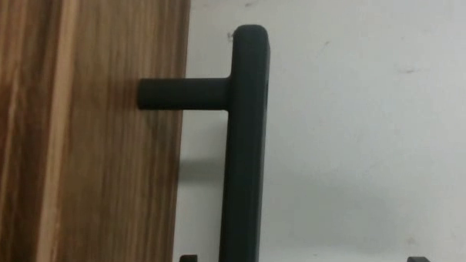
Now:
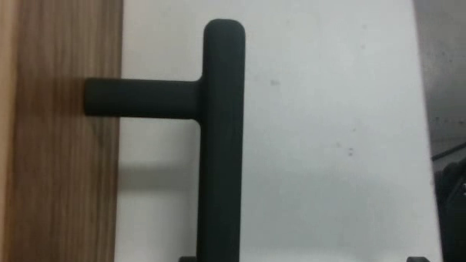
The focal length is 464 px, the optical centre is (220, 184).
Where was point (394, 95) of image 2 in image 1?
out of view
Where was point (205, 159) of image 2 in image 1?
moved
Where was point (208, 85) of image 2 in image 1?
moved
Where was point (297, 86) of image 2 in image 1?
out of view
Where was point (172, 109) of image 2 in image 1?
moved
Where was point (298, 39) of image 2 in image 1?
out of view
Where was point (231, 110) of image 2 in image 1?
moved
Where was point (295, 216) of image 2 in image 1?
out of view
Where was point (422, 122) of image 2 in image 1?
out of view
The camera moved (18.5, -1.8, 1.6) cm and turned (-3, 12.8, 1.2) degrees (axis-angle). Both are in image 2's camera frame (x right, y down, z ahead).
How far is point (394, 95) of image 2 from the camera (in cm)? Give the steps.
Same point in image 1: out of view, so can't triangulate
Estimated depth: about 23.3 cm
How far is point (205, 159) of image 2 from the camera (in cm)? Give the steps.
Same point in image 1: it moved, so can't triangulate
Estimated depth: about 13.2 cm
